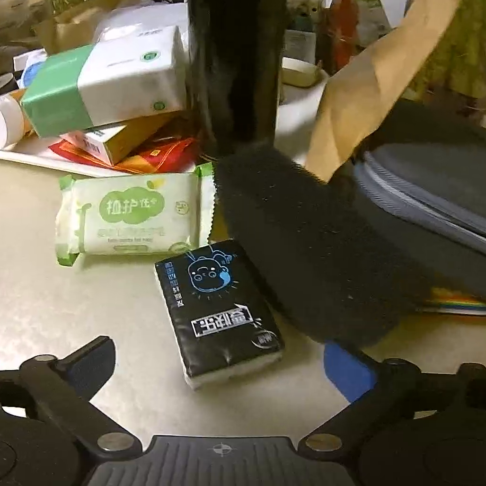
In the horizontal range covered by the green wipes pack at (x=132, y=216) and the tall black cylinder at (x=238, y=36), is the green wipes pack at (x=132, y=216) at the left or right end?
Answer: Left.
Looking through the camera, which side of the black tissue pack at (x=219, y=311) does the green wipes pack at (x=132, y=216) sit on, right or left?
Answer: Left.
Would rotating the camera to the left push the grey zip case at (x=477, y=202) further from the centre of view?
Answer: Yes.
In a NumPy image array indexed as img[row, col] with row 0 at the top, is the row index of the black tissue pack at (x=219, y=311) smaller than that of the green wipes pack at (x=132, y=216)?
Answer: No.
